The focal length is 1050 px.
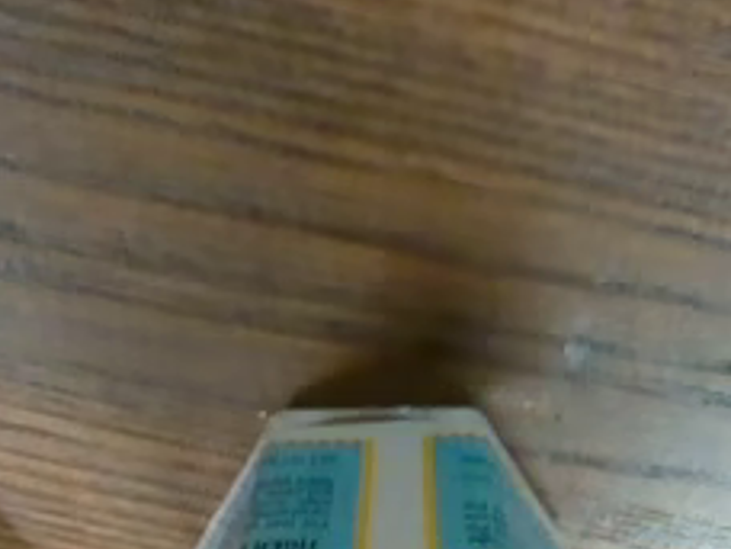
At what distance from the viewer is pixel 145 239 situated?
0.11 m

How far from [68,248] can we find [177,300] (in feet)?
0.04

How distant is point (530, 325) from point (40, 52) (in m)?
0.06

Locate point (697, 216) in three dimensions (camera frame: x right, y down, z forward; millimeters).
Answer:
(34, -6, 106)

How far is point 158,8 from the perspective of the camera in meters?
0.10

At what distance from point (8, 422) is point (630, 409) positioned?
70 mm

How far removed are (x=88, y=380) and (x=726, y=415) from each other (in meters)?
0.07

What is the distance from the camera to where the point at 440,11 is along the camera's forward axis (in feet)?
0.33

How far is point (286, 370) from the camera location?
0.11m

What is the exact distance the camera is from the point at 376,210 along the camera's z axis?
4.22 inches

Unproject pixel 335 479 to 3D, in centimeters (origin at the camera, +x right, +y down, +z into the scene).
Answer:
(-0.3, 2.0, 10.1)

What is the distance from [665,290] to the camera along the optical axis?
0.361 ft

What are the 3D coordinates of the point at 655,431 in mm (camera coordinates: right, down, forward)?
(32, 18, 115)

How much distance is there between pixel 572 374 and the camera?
113 mm

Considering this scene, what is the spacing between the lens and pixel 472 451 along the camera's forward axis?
0.11 meters

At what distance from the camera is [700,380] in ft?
0.37
